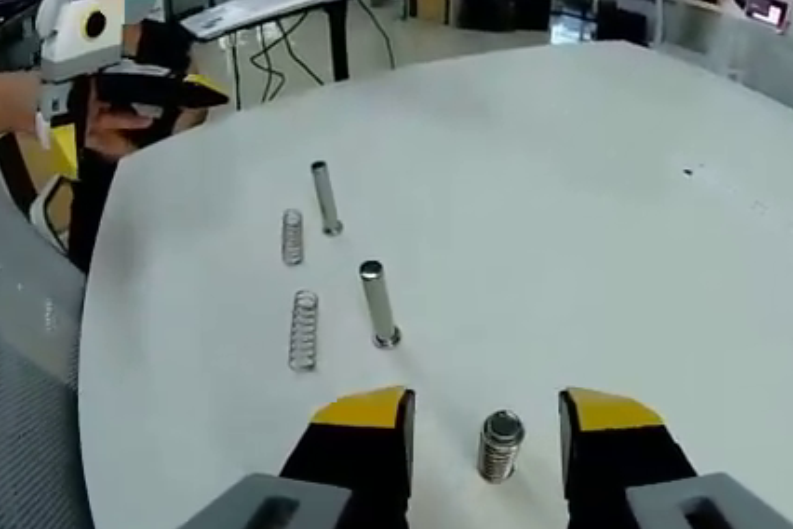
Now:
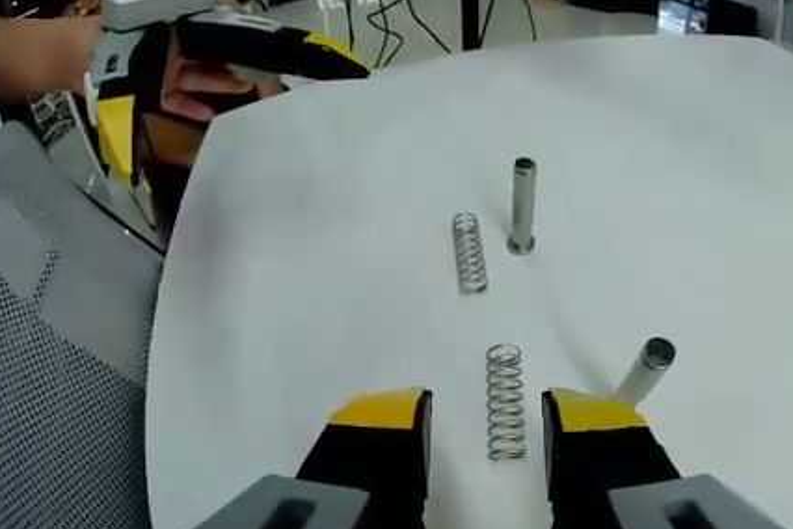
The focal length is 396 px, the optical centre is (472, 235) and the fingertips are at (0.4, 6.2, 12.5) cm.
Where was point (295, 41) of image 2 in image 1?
[181, 84]
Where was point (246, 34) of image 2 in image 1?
[145, 80]
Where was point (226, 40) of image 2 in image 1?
[130, 85]
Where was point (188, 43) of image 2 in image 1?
[103, 90]
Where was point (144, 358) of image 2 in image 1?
[74, 364]
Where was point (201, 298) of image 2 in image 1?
[122, 311]
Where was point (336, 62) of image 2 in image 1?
[217, 101]
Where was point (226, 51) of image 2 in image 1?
[131, 94]
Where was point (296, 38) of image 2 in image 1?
[182, 81]
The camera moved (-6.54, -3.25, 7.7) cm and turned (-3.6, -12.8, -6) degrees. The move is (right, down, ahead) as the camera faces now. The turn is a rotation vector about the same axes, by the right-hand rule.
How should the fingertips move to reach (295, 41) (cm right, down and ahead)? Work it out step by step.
In image 1: (181, 84)
Lens distortion: too large to triangulate
Depth by eye ≈ 20.5 cm
Right of the camera ≈ -10.9 cm
Down from the camera ≈ -11.9 cm
Offset = (right, down, depth) − fingertips = (-10.9, -11.9, 20.5) − (0.4, 6.2, 12.5) = (-11.3, -18.1, 8.0) cm
Is that point where the fingertips would close? no
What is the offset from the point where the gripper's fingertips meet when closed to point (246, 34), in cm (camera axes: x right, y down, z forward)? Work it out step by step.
In image 1: (145, 80)
Lens distortion: too large to triangulate
Depth by eye ≈ 19.3 cm
Right of the camera ≈ -14.0 cm
Down from the camera ≈ -12.4 cm
Offset = (right, down, depth) − fingertips = (-14.0, -12.4, 19.3) − (0.4, 6.2, 12.5) = (-14.4, -18.6, 6.8) cm
Is that point where the fingertips would close? no
